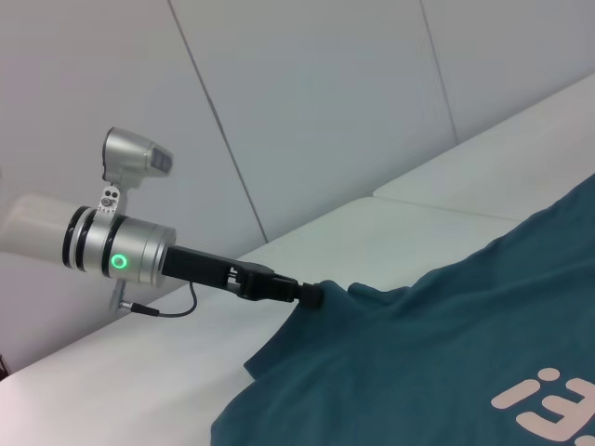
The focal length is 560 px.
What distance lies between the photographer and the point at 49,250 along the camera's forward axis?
433 millimetres

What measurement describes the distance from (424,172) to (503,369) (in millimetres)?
544

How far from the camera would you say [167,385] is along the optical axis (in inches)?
21.99

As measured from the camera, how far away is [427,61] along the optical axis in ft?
3.110

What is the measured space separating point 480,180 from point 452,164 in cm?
11.6

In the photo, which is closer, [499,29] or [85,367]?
[85,367]

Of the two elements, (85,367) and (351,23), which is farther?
(351,23)

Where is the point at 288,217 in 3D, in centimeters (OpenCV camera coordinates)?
(-2.3, -1.4, 93.3)

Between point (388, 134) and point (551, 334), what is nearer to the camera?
point (551, 334)

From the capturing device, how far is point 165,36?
0.802 metres

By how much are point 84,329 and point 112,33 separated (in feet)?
1.383

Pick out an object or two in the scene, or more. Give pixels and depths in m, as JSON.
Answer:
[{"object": "pale wall", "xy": [326, 92], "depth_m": 0.903}]

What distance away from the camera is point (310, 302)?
1.645ft

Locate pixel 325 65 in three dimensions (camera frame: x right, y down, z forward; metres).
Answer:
(0.036, -0.253, 0.891)

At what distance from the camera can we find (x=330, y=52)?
0.888 m

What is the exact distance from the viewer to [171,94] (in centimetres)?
82.4

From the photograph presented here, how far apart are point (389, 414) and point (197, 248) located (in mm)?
556

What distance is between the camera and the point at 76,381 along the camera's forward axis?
65.1 cm
